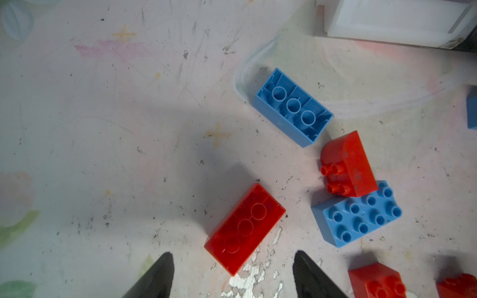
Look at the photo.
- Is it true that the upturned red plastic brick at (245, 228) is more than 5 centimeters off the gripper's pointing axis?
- No
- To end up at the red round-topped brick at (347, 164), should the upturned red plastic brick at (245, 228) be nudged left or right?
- Right
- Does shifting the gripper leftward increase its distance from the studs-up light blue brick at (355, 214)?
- Yes
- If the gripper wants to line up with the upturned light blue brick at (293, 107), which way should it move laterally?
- Right
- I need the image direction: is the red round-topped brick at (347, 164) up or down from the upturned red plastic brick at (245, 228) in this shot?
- Up
